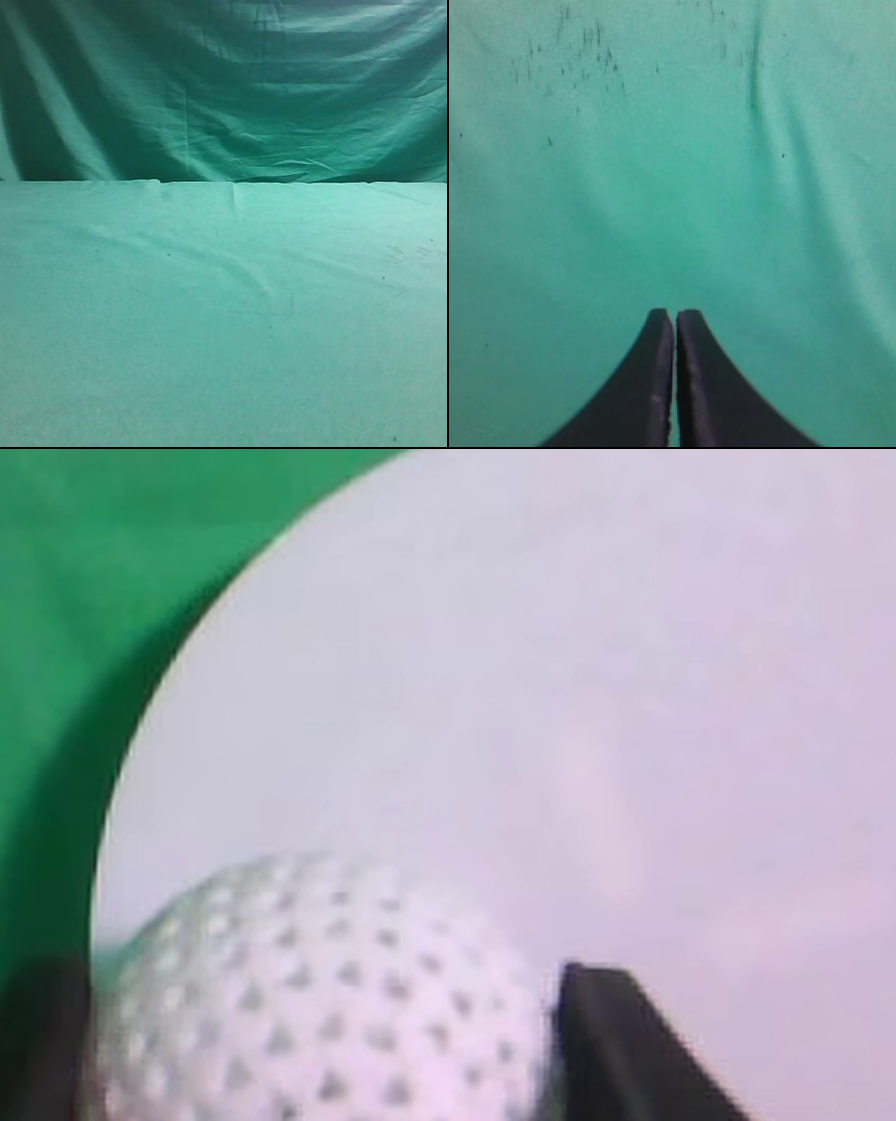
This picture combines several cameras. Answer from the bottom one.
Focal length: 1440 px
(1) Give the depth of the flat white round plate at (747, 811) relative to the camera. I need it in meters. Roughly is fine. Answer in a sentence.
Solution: The range from the camera to the flat white round plate at (747, 811) is 0.16m.
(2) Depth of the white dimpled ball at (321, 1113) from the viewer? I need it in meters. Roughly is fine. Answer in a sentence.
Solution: From the lens, the white dimpled ball at (321, 1113) is about 0.10m away.
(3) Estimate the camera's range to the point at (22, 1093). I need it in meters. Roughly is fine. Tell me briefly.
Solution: The camera is separated from the point at (22, 1093) by 0.09m.
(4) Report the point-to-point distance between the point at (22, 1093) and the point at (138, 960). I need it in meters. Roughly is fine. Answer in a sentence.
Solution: As the crow flies, the point at (22, 1093) to the point at (138, 960) is 0.02m.
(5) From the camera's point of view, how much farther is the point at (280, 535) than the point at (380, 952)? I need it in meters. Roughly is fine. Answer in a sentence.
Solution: Relative to the camera, the point at (280, 535) is deeper than the point at (380, 952) by 0.07m.
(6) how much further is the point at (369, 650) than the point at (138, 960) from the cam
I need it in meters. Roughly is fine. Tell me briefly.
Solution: Depth-wise, the point at (369, 650) exceeds the point at (138, 960) by 0.05m.
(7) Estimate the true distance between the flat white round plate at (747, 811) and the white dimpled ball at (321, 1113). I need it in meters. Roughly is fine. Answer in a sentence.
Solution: The white dimpled ball at (321, 1113) lies at a distance from the flat white round plate at (747, 811) of about 0.07m.
